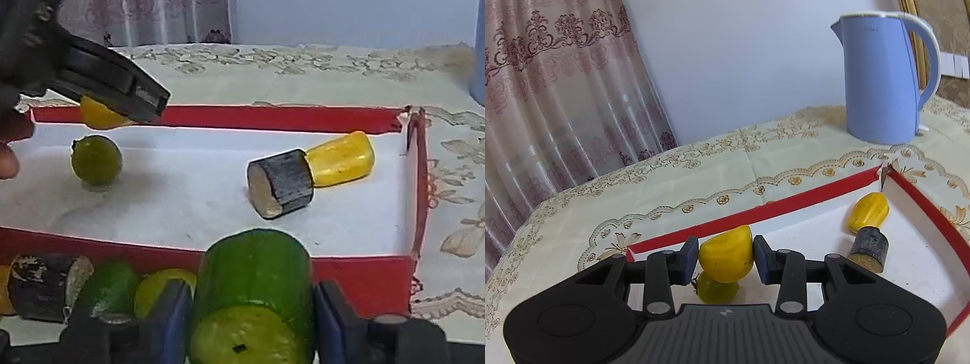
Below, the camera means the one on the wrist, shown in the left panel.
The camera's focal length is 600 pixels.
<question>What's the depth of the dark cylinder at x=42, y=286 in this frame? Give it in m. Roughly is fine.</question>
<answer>Around 0.26m.</answer>
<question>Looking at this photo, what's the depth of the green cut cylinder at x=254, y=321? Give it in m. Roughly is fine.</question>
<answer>Depth: 0.12m.</answer>
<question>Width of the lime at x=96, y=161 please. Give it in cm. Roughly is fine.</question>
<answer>4cm, roughly.</answer>
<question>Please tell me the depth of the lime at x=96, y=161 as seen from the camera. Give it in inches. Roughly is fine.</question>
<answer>It's 16in away.</answer>
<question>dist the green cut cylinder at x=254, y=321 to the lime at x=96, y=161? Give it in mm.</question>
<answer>Roughly 301mm.</answer>
